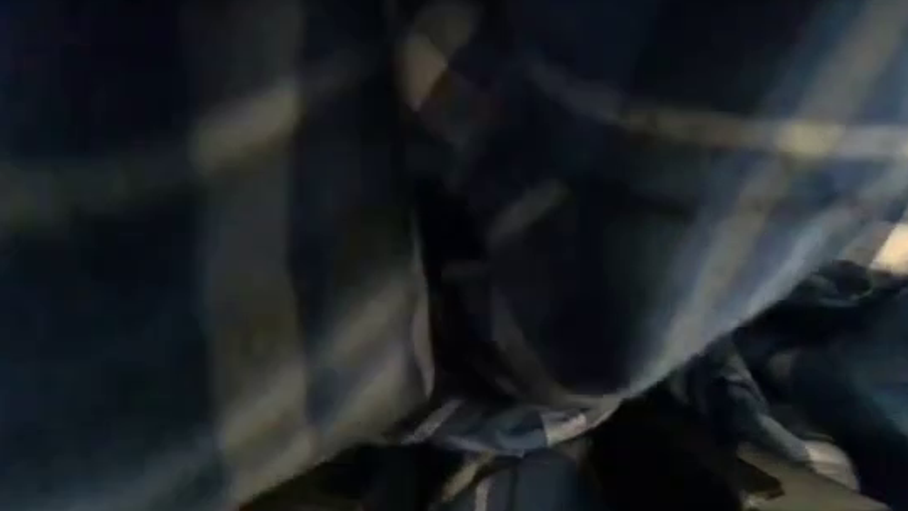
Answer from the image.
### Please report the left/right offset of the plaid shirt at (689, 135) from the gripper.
Roughly 1.4 centimeters to the right.

